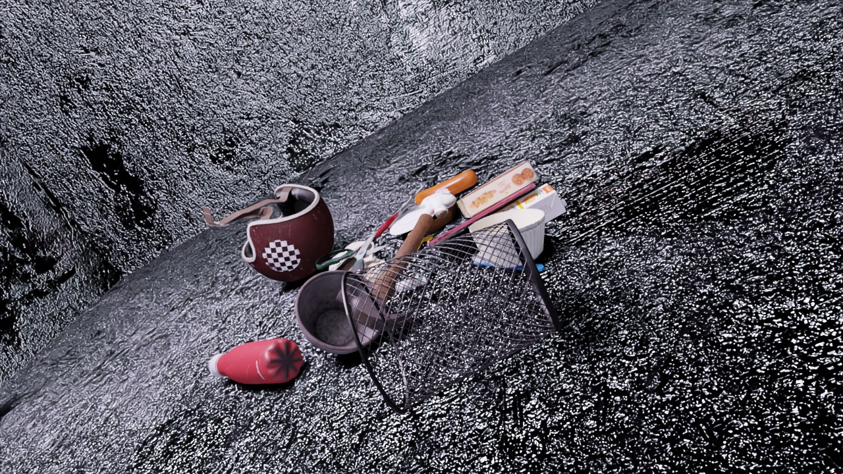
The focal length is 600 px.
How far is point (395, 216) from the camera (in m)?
1.367
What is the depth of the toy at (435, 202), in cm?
126.0
